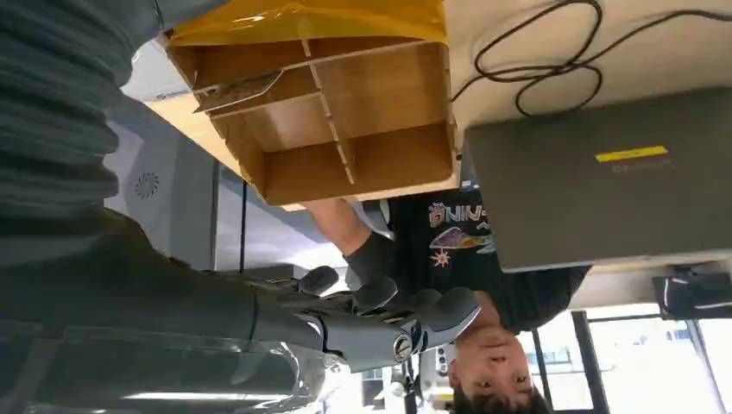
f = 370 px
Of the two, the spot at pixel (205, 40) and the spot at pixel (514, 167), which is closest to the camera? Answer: the spot at pixel (205, 40)
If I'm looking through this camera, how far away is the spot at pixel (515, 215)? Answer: around 40.7 cm
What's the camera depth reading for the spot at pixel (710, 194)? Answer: around 36.7 cm
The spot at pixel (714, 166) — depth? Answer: around 38.8 cm
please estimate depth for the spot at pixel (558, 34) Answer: around 38.0 cm
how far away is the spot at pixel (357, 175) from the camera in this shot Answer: around 36.7 cm
